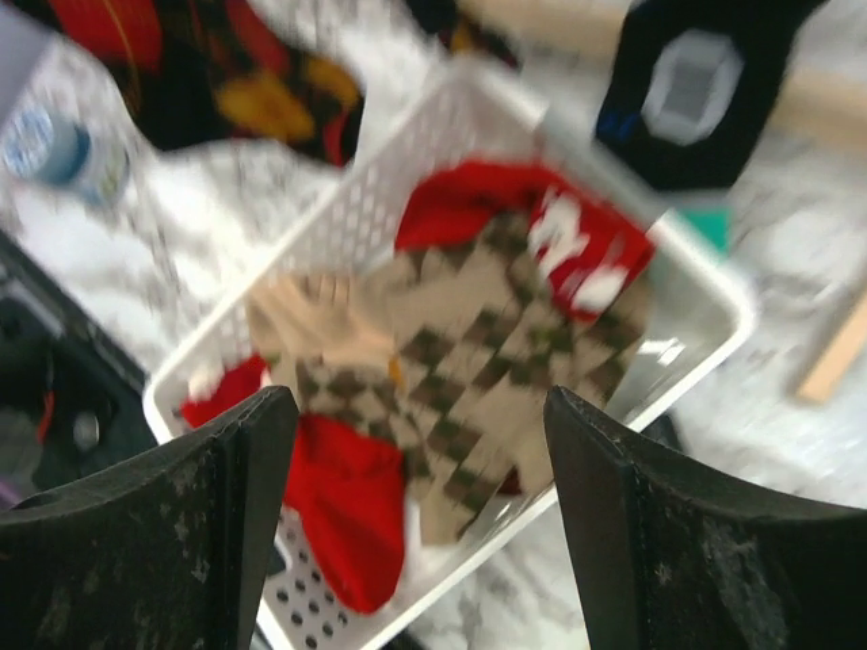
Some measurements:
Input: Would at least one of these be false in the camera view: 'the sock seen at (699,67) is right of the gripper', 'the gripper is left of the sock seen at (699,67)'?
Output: no
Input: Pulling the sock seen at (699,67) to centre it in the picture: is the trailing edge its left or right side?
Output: right
